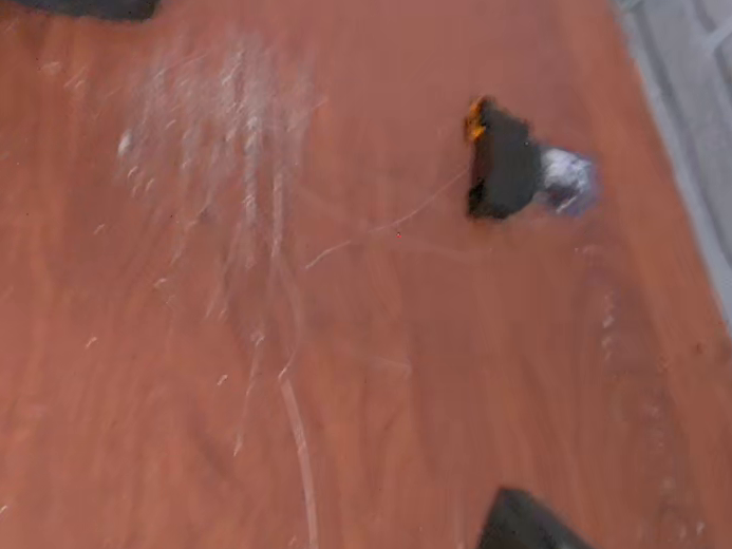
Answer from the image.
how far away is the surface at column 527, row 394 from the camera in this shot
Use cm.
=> Roughly 43.4 cm from the viewpoint.
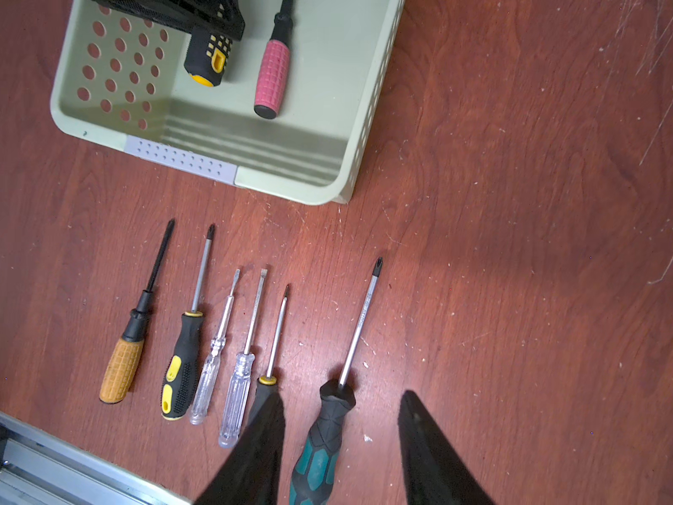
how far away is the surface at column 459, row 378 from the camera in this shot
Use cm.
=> Roughly 22.0 cm from the viewpoint.
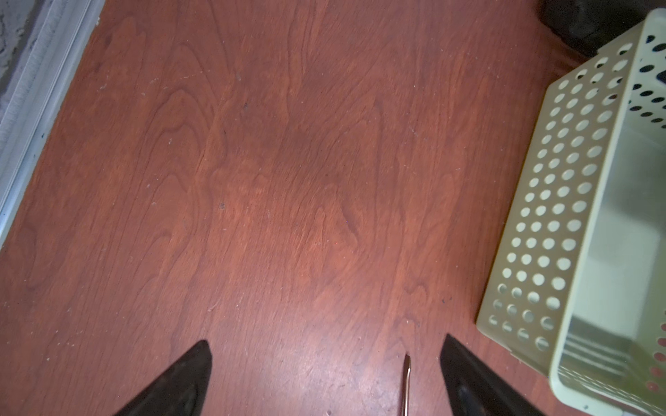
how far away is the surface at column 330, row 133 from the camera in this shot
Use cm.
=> Roughly 23.5 cm from the viewpoint.
